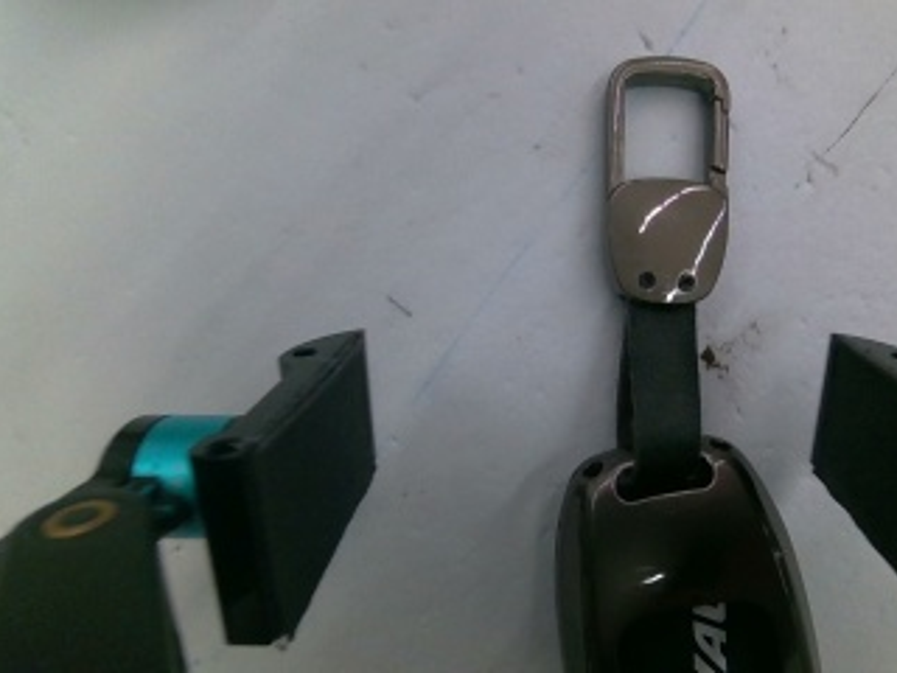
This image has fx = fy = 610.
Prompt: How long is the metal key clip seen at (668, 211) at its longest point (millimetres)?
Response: ~42mm

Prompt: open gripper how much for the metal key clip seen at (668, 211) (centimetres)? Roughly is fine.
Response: ~2cm

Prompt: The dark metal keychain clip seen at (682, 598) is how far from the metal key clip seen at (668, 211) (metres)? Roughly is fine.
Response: ~0.06m

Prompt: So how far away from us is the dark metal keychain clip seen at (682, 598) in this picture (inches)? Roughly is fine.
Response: ~4in

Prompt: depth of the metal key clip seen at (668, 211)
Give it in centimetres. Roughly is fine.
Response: ~10cm

